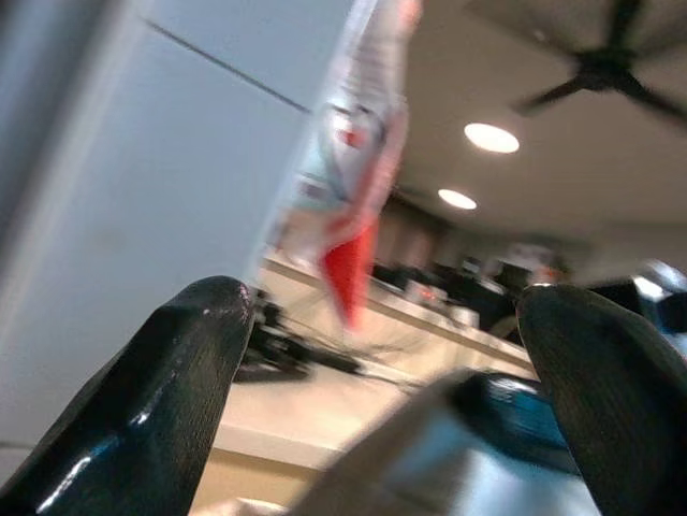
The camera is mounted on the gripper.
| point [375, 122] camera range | 16.6 inches |
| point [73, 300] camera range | 10.8 inches |
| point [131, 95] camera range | 10.7 inches |
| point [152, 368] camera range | 2.5 inches |
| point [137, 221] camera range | 11.2 inches |
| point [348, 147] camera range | 16.6 inches |
